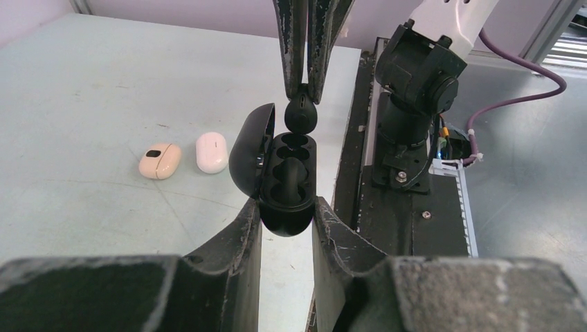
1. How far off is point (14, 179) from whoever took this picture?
Roughly 37.2 centimetres from the viewpoint.
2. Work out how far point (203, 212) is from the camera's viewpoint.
About 34.6 centimetres.
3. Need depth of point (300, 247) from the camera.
Point (300, 247) sits about 32.0 centimetres away.
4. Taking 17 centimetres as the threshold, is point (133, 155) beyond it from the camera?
Yes.
